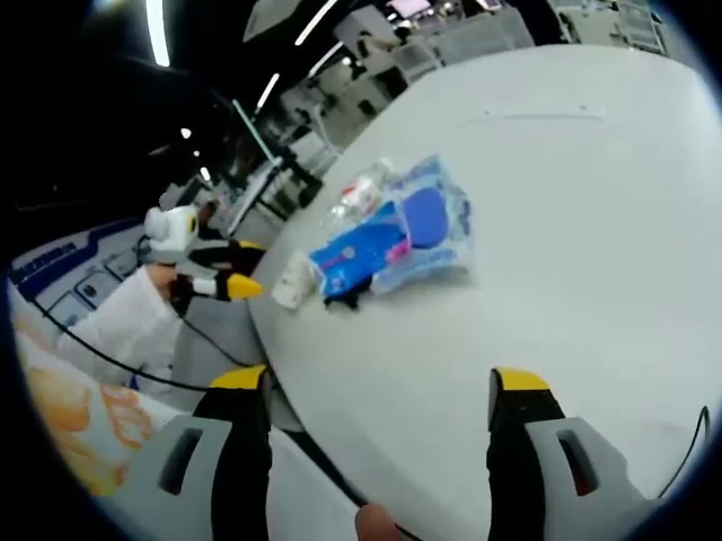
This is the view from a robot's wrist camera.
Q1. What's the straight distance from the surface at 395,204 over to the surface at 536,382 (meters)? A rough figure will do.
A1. 0.23 m

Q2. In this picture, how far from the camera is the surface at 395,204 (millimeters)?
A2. 270 mm

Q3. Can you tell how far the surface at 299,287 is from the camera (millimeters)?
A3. 357 mm

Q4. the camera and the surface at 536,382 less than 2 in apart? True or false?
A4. false

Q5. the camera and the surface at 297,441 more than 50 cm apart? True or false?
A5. false

